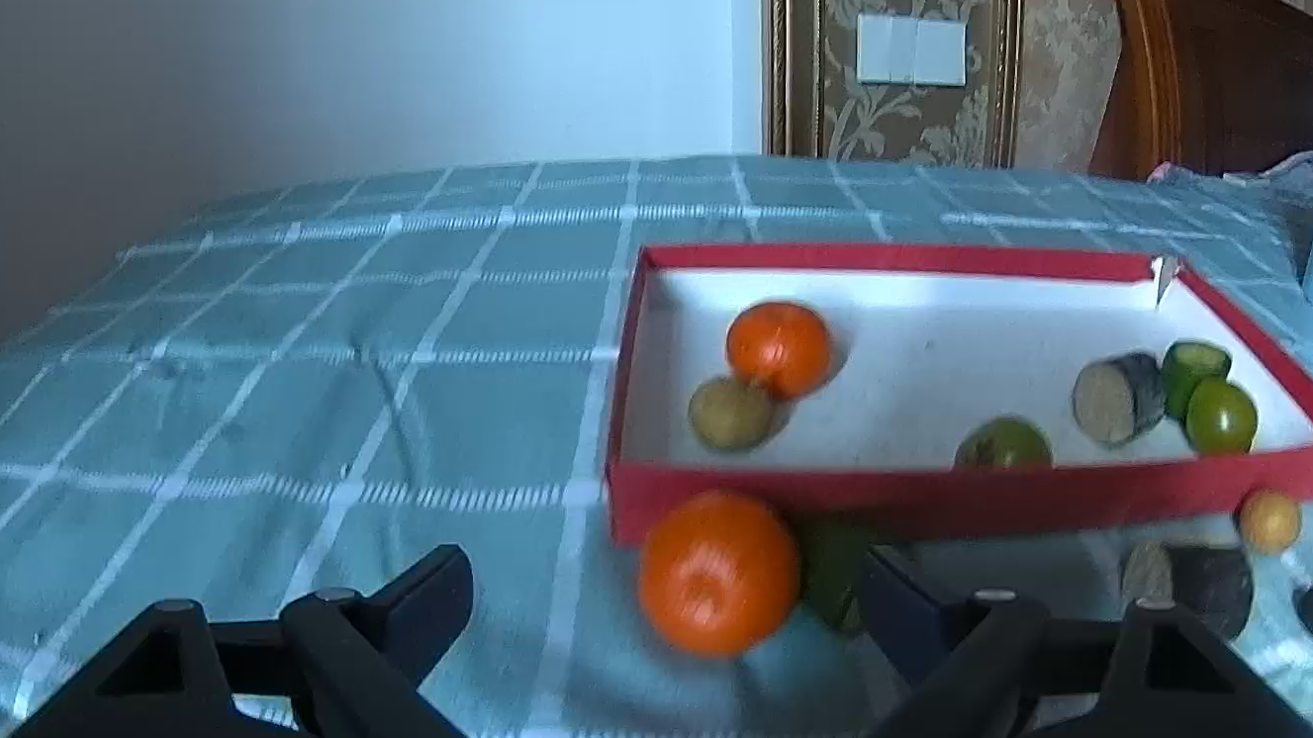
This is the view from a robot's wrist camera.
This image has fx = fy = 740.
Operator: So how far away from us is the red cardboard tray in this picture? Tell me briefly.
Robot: Looks like 344 mm.
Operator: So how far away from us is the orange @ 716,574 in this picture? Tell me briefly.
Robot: Looks like 178 mm.
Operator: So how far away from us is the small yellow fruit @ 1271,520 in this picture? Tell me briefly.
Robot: Looks like 194 mm.
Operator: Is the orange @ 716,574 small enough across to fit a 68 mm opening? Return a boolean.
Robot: True
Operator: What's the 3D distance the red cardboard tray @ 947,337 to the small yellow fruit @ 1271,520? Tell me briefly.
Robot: About 184 mm.
